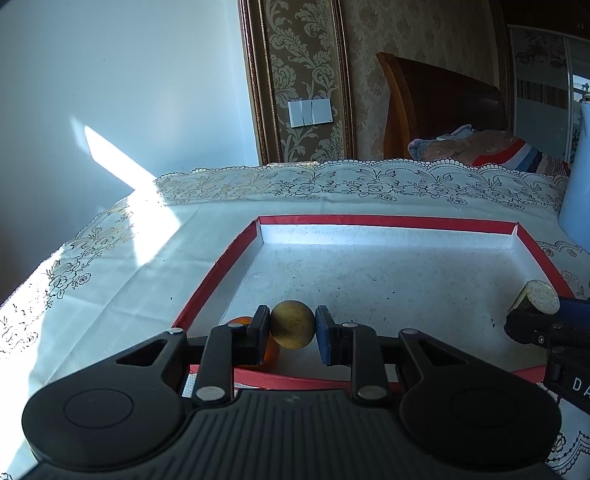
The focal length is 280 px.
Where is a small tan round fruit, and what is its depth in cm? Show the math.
Position in the image: (291, 317)
Edge pixels: (292, 300), (292, 349)
Apparent size = 349 − 300 = 49 px
Real size ≈ 2.7 cm
Distance = focal length × real size ÷ apparent size = 280 × 2.7 ÷ 49 = 15.4 cm
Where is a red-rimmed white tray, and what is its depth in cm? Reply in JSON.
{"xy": [447, 279], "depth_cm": 23.2}
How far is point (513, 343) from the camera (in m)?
0.155
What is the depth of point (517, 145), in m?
1.201
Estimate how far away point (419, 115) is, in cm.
105.2
